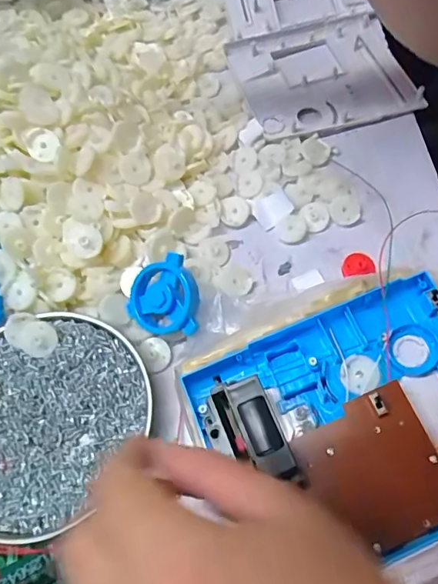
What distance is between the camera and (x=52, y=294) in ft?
1.123

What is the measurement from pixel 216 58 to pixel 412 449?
380mm

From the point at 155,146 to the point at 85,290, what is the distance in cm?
12.6

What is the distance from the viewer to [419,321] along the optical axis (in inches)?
10.93

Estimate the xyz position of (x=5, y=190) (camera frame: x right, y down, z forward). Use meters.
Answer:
(-0.150, -0.071, 0.356)

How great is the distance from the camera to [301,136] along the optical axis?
39.1cm

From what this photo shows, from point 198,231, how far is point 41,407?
165 mm

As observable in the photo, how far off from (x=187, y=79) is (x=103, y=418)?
301 mm

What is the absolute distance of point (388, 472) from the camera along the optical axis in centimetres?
24.1

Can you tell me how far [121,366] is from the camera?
31.6 cm

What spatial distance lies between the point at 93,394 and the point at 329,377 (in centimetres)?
15.2

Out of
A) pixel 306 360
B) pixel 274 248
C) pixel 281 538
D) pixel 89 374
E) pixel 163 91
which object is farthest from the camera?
pixel 163 91

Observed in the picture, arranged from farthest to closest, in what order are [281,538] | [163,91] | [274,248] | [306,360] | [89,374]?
[163,91] > [274,248] > [89,374] > [306,360] > [281,538]

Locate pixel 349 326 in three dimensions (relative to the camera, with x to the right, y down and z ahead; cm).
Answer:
(8.2, 2.2, 28.6)

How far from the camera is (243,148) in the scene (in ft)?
1.294

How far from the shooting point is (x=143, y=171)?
1.209ft

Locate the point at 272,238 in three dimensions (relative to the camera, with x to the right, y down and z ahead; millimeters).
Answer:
(42, -40, 362)

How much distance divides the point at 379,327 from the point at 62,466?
0.216 meters

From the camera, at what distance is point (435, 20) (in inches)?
11.64

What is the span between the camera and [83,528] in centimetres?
15.8

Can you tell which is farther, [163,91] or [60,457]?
[163,91]

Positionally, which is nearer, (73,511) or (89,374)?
(73,511)

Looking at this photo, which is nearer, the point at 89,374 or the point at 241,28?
the point at 89,374
